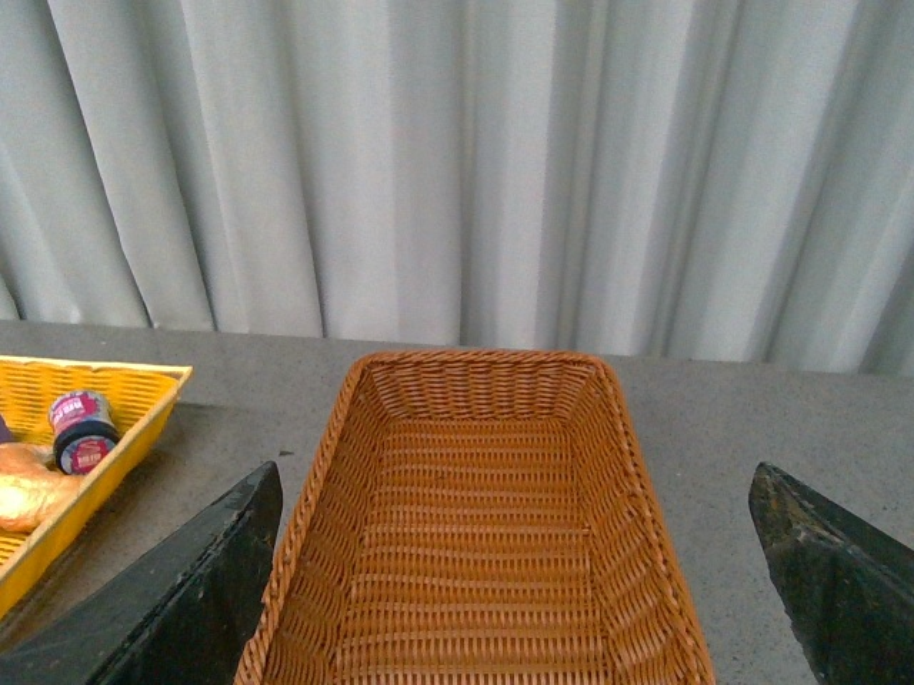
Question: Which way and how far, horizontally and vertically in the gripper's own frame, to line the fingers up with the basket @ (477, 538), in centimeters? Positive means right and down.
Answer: 0.6, 27.1

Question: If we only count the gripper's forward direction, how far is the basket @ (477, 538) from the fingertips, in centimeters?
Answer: 22.6

